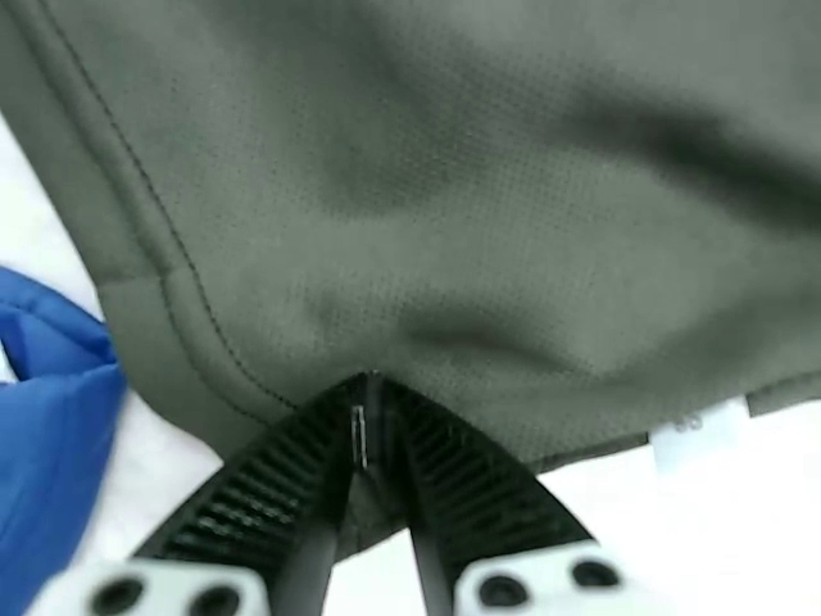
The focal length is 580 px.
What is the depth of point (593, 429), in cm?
11.7
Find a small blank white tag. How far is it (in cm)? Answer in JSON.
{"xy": [711, 430], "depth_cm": 11.9}
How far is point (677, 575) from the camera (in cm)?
12.7
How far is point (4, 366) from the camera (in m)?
0.115
